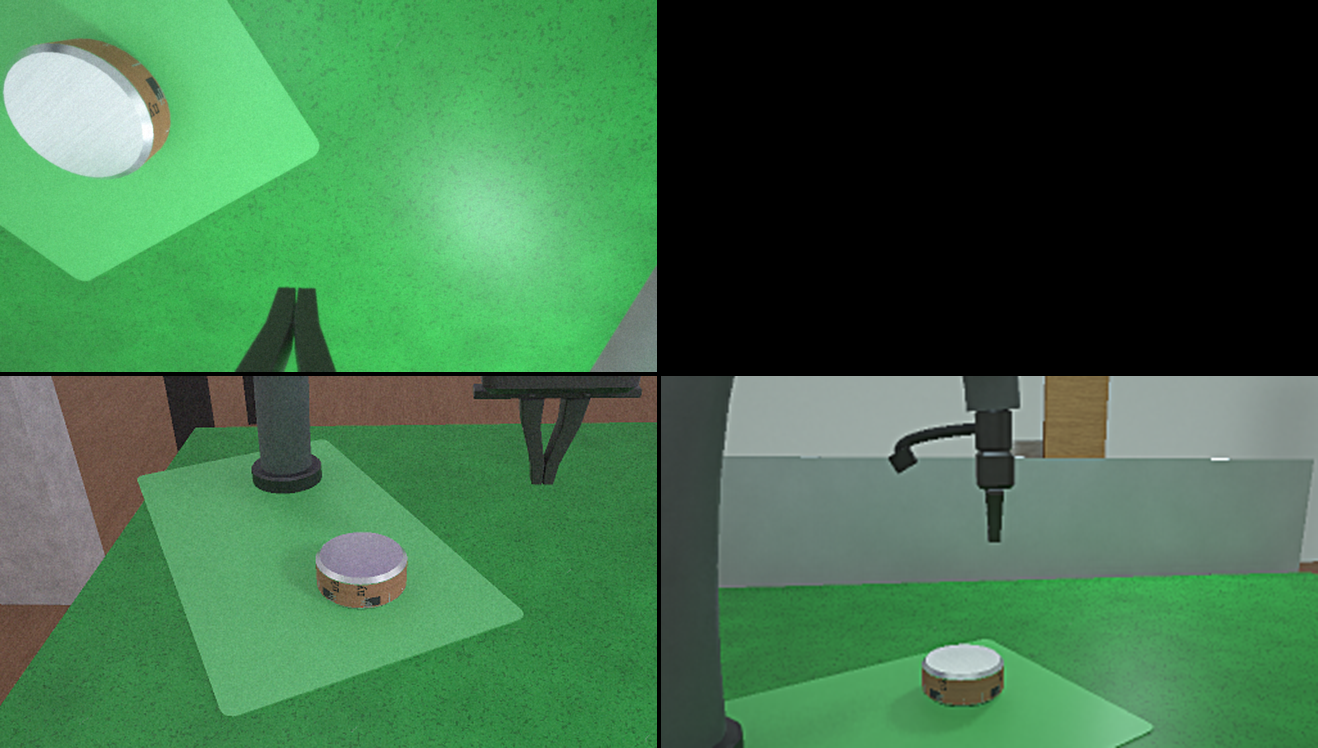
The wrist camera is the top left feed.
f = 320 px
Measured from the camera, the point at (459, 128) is twenty-three centimetres away.
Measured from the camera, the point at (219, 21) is twenty centimetres away.
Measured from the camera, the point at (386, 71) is twenty-one centimetres away.
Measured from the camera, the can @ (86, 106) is nineteen centimetres away.
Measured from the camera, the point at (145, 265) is thirty centimetres away.
